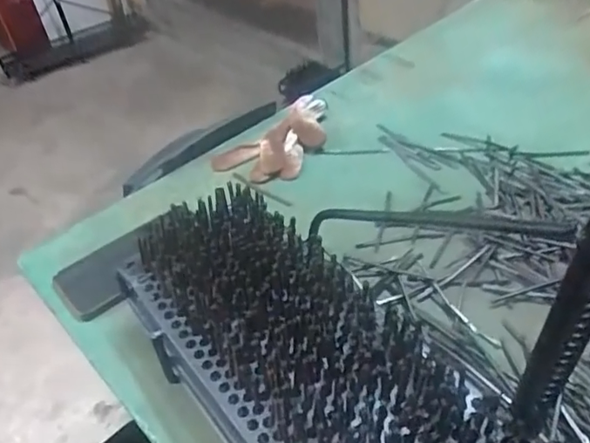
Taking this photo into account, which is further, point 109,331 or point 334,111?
point 334,111

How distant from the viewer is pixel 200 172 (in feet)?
2.27

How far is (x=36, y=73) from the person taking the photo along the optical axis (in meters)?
2.32

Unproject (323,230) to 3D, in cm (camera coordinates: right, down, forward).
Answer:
(3.1, 1.0, 58.9)

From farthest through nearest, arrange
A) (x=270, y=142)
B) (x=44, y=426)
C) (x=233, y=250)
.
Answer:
(x=44, y=426), (x=270, y=142), (x=233, y=250)

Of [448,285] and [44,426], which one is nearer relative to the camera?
[448,285]

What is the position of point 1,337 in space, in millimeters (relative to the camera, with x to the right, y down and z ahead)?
(-689, 273, 1278)

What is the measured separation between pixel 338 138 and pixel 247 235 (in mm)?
333

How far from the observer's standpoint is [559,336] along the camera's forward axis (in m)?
0.28

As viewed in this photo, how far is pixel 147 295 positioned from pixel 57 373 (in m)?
0.87

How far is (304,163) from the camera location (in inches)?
26.89

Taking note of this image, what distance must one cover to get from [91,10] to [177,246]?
92.45 inches

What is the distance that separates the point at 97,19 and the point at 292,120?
207.9 cm

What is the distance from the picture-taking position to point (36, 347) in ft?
4.01

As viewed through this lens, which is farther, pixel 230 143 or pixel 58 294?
pixel 230 143

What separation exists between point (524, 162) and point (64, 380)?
100.4 centimetres

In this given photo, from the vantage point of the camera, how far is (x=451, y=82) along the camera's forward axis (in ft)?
2.66

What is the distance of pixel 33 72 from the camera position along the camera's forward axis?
230.1cm

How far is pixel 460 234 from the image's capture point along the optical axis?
582mm

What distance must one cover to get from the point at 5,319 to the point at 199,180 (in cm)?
88.6

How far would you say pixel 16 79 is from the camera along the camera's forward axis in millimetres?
2337

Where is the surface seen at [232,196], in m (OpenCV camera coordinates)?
(-0.055, -0.022, 0.481)

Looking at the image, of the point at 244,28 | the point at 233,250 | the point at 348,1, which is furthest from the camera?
the point at 244,28
